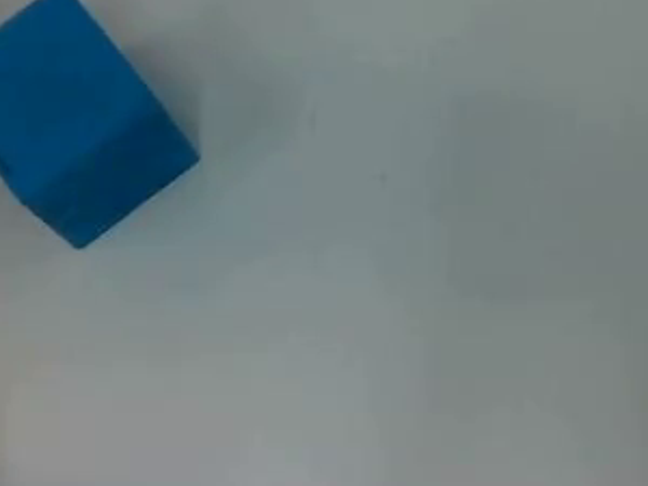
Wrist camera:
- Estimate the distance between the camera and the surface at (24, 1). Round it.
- about 46 cm
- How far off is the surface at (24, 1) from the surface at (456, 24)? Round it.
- about 15 cm
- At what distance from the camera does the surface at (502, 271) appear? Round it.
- about 41 cm
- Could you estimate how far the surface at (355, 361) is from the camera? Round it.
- about 40 cm
